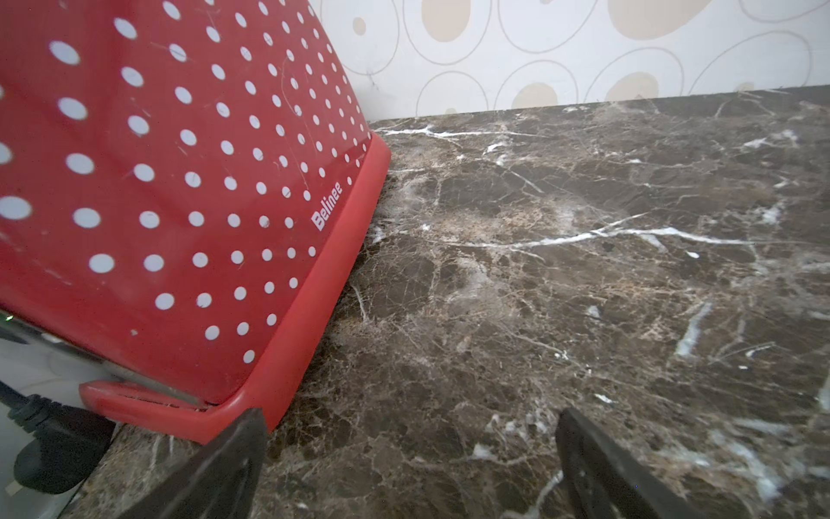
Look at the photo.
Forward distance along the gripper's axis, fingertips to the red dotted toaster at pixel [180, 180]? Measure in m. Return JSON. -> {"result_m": 0.062}
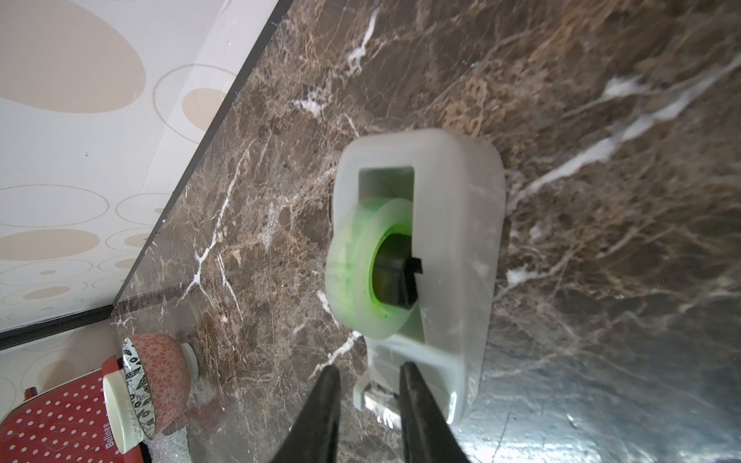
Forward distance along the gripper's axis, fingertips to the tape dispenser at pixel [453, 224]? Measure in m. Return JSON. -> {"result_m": 0.007}
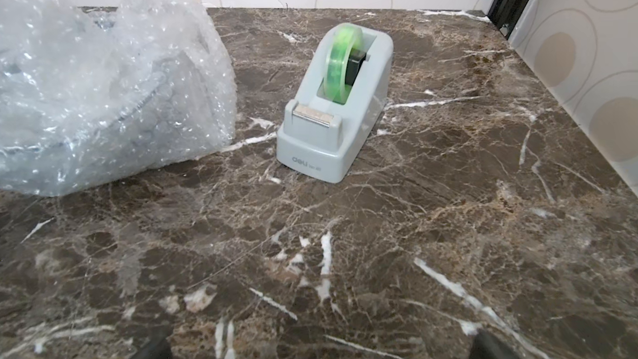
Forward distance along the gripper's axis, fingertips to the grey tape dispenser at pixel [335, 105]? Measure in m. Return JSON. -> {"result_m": 0.148}
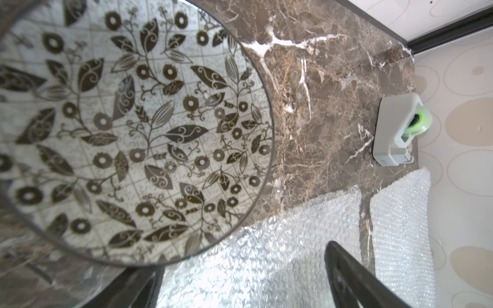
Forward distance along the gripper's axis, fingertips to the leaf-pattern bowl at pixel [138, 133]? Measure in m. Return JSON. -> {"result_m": 0.046}
